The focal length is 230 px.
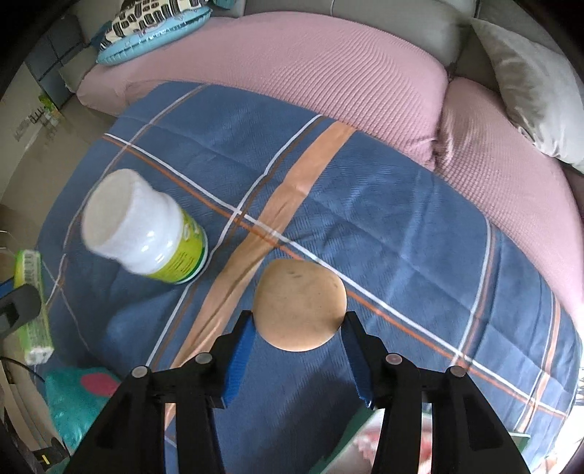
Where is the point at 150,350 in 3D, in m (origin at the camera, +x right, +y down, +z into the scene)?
(-0.128, 0.082, 0.156)

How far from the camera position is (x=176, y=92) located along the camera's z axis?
9.51 inches

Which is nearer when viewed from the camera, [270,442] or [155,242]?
[155,242]

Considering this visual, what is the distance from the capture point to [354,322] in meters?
0.100

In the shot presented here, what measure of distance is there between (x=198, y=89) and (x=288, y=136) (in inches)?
7.53

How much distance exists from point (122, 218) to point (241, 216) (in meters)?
0.106

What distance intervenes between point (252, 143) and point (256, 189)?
0.058m

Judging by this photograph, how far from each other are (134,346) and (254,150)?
8.70 inches

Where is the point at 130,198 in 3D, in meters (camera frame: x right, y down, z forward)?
(-0.084, -0.030, 0.088)

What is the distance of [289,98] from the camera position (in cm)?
24.5

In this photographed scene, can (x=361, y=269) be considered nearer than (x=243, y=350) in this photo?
No

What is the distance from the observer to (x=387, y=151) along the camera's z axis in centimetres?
20.6

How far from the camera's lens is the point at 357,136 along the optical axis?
0.691 feet

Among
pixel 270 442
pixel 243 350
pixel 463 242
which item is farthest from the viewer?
pixel 463 242

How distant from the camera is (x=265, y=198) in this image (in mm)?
186

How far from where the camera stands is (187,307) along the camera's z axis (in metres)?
0.167

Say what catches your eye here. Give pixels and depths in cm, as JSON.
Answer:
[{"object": "green label", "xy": [184, 254], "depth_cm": 13.7}, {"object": "pink ribbed sofa cushion", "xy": [329, 69], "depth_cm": 25.9}, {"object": "round tan foam puff", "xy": [300, 305], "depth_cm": 10.6}]

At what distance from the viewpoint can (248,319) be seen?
0.344ft
